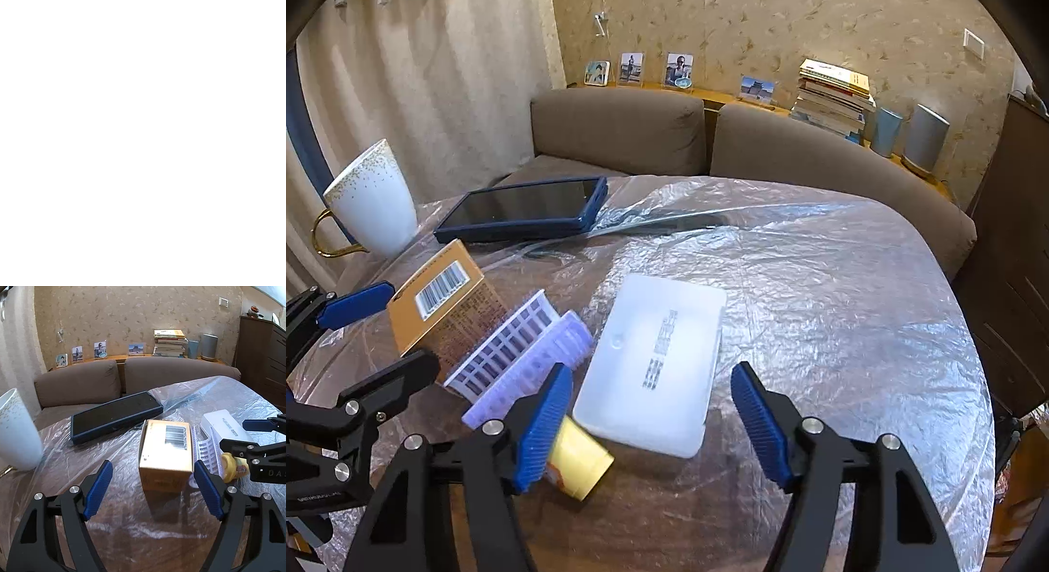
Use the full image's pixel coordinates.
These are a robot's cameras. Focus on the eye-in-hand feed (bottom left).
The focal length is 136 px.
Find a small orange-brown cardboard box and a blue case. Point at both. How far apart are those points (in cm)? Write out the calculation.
Small orange-brown cardboard box: at (165, 453), depth ≈ 11.1 cm
Blue case: at (113, 416), depth ≈ 20.2 cm
Offset in the image plane ≈ 8.1 cm
Depth offset = 20.2 − 11.1 = 9.1 cm
Total distance = √(offset in the image plane² + depth offset²) = √(8.1² + 9.1²) = 12.2 cm
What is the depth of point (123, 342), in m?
0.989
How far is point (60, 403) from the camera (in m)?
1.053
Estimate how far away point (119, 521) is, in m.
0.116
